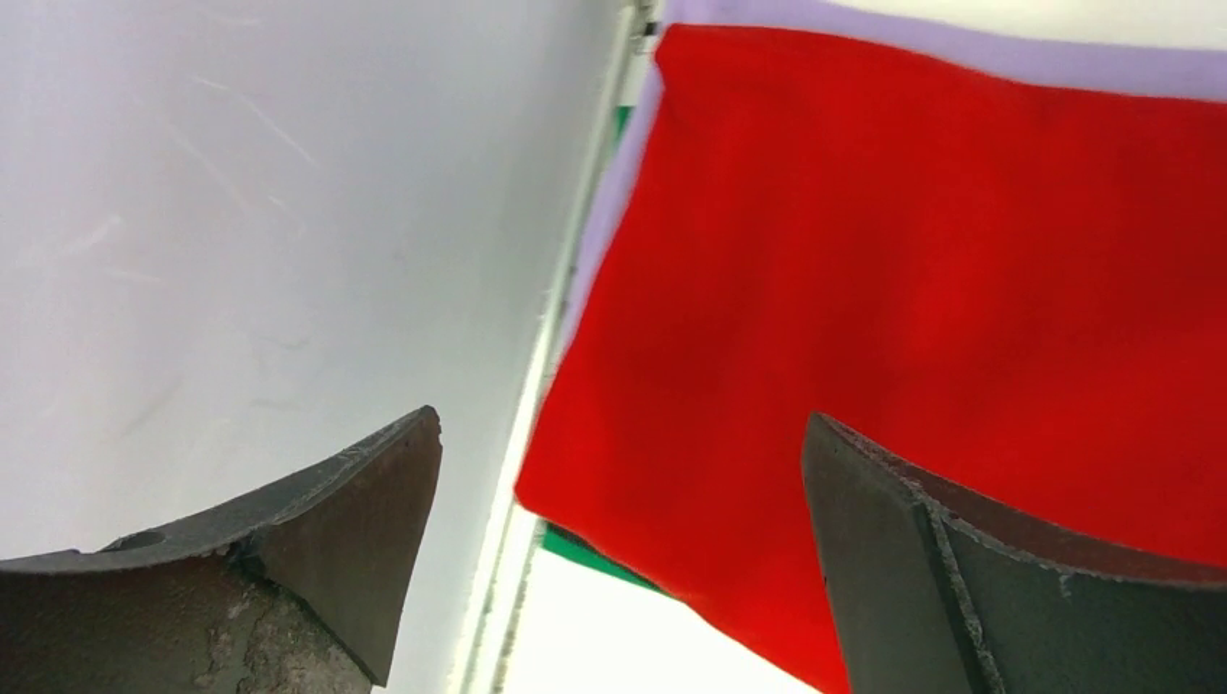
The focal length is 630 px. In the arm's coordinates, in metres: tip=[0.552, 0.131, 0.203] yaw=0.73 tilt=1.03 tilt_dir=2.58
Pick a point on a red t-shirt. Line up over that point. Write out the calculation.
Red t-shirt: pixel (928, 260)
Going straight down, the gripper lands at: (719, 418)
Error right in the picture ≈ 0.071 m
Error up in the picture ≈ 0.052 m
Picture right, in the arm's axes = (cos(yaw), sin(yaw)) = (cos(0.73), sin(0.73)) = (0.745, 0.667)
Picture up, in the arm's axes = (-sin(yaw), cos(yaw)) = (-0.667, 0.745)
Move = error right * picture right + error up * picture up = 0.071 * (0.745, 0.667) + 0.052 * (-0.667, 0.745) = (0.018, 0.086) m
Goal = tip + move = (0.552, 0.131) + (0.018, 0.086) = (0.570, 0.217) m
Length of the move = sqrt(0.018^2 + 0.086^2) = 0.088 m
Lined up before the move (within 0.02 m)? 0.088 >= 0.02, so no
